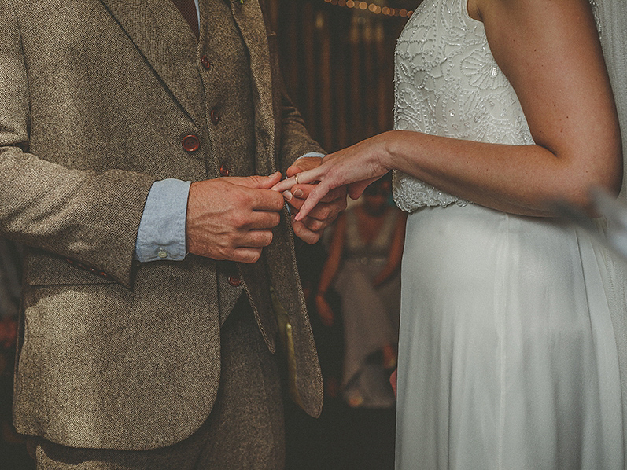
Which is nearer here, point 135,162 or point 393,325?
point 135,162

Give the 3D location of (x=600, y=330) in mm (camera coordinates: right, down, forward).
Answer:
(561, 187, 1125)

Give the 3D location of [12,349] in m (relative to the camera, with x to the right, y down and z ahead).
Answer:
(-1.67, 0.63, 3.20)

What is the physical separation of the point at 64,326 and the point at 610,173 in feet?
3.45

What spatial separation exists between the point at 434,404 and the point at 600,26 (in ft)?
2.73

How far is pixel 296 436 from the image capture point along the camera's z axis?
3867 millimetres

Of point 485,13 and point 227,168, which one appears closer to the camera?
point 485,13

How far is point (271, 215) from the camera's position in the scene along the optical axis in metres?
1.22

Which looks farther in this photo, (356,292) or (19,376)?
(356,292)

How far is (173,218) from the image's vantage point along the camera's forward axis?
1.12 metres

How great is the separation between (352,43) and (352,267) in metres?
2.13

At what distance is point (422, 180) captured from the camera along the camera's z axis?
120 centimetres

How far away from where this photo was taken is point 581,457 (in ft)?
3.66

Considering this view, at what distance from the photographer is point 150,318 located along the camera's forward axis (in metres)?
1.21

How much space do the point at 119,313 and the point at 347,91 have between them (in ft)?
14.3

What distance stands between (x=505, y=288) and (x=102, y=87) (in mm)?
908

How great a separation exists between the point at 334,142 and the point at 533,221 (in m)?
4.19

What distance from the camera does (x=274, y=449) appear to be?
1471 millimetres

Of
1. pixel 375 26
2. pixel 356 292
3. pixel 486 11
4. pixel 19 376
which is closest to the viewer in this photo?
pixel 486 11

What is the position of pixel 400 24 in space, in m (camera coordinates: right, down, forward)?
(0.82, -1.99, 5.44)

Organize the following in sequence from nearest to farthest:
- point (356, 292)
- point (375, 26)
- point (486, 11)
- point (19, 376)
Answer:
1. point (486, 11)
2. point (19, 376)
3. point (356, 292)
4. point (375, 26)

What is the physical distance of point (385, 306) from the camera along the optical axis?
4.48 metres

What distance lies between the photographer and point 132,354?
120cm
